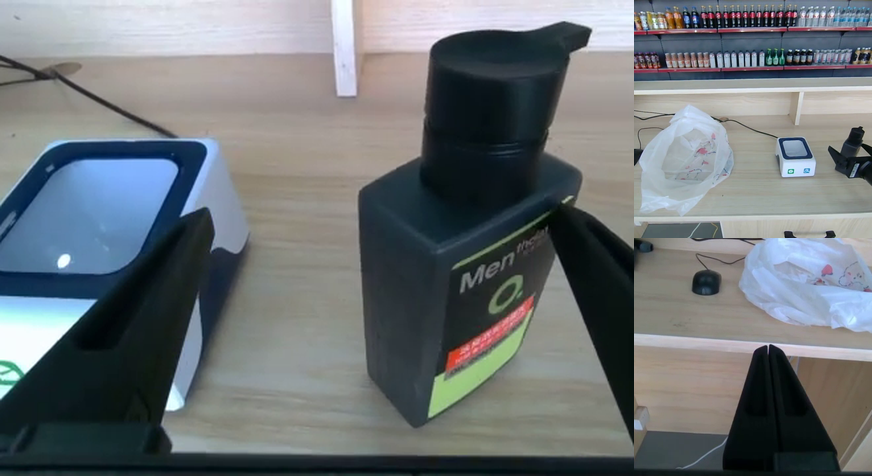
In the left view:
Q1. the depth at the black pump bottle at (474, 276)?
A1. 11.5 cm.

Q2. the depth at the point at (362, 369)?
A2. 18.1 cm.

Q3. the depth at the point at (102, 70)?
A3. 46.3 cm.

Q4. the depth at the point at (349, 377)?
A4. 17.9 cm.

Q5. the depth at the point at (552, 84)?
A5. 9.2 cm.

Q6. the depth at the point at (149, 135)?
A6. 35.7 cm.

